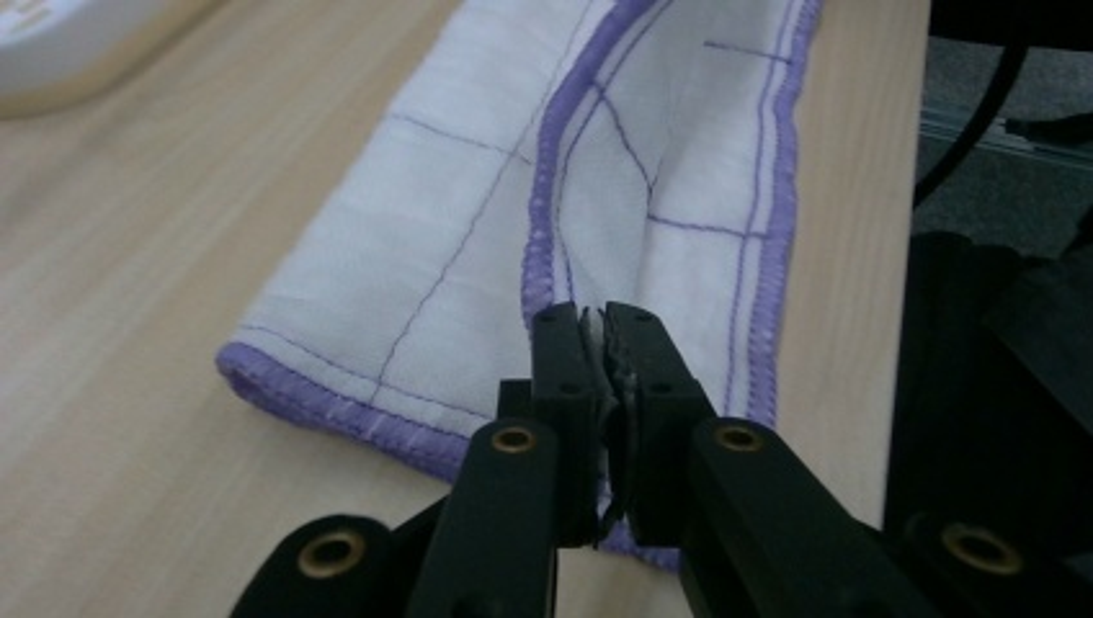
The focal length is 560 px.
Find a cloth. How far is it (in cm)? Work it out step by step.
Pixel: (570, 173)
Endpoints: (302, 239), (790, 239)
Size in the image = 790 - 302 = 488 px
Physical size ≈ 14.3 cm
Distance = focal length × physical size / size in the image = 560 × 14.3 / 488 = 16.4 cm
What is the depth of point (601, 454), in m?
0.08
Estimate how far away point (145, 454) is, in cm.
13.0
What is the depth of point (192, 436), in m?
0.13
